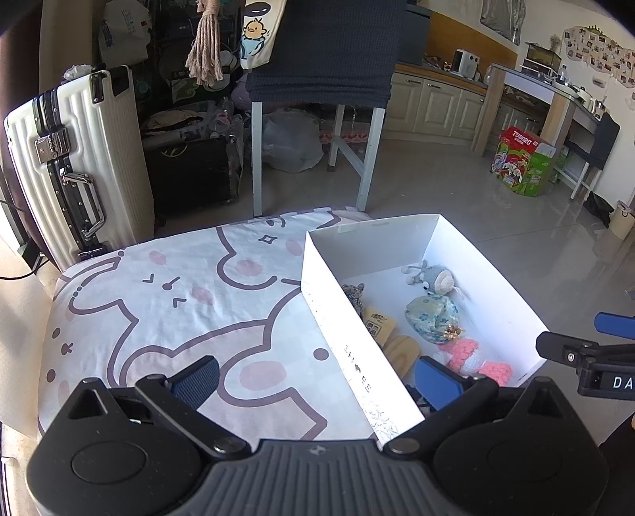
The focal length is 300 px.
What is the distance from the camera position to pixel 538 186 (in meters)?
1.35

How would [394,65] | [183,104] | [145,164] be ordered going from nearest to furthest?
[394,65]
[145,164]
[183,104]

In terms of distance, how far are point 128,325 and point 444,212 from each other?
3.713ft

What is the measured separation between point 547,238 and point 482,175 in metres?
0.58

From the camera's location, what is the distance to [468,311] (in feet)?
1.56

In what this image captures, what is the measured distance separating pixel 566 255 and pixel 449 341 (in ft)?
3.95

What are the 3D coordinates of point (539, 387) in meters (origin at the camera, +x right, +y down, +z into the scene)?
(0.072, 0.031, 0.071)

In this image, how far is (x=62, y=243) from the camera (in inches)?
18.02

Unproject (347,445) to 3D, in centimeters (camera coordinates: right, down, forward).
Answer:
(0.7, 3.5, 5.9)

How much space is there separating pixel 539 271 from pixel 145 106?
173.6 cm

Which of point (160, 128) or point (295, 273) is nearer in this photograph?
point (295, 273)

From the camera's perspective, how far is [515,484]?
0.130 feet

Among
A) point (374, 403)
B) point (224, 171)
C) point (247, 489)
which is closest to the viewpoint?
point (247, 489)

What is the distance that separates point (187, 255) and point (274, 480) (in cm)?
52.8

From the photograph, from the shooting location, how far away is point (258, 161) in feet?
2.46

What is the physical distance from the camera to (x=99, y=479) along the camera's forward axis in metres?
0.04

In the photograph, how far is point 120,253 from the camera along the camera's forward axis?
49.7cm

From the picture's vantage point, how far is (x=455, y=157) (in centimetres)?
158.9

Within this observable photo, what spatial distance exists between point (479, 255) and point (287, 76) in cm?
57.6

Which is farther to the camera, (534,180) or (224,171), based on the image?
(534,180)

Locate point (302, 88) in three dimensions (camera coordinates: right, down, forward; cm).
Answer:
(-3.1, -49.2, 61.3)

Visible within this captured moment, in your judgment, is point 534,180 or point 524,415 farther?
point 534,180

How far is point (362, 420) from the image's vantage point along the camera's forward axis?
341 millimetres
